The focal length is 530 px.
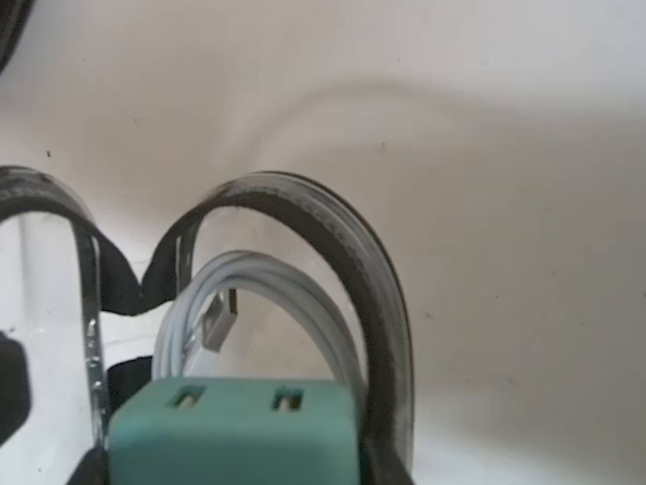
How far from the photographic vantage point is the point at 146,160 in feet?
0.703

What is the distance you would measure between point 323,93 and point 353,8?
0.105ft

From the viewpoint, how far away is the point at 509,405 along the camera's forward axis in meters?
0.171

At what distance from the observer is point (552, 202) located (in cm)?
17.3

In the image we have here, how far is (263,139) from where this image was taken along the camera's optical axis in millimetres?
201

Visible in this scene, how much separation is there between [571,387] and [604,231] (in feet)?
0.136

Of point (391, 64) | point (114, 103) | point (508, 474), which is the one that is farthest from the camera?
point (114, 103)

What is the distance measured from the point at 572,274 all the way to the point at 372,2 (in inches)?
4.18

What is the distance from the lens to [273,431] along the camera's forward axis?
0.081 meters

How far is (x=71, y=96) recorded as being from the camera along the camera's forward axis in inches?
9.11

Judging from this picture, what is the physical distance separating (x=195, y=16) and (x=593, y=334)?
177mm

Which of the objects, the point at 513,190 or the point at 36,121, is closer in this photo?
the point at 513,190

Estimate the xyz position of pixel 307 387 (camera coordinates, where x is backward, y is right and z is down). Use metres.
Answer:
(-0.096, -0.004, 0.023)

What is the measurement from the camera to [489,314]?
0.174 m

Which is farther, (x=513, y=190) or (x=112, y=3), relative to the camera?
(x=112, y=3)

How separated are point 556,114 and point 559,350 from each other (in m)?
0.064

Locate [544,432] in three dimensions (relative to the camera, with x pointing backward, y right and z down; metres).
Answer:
(-0.168, 0.058, 0.047)

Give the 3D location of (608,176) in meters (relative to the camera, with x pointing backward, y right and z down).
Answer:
(-0.170, 0.079, -0.019)

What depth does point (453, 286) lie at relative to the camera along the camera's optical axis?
17.7 cm

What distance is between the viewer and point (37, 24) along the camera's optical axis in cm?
24.5

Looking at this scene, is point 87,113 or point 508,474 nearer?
point 508,474

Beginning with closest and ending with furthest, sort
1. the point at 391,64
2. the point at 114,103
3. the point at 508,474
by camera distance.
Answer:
the point at 508,474 → the point at 391,64 → the point at 114,103

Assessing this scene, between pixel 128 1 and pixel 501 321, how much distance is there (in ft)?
0.648
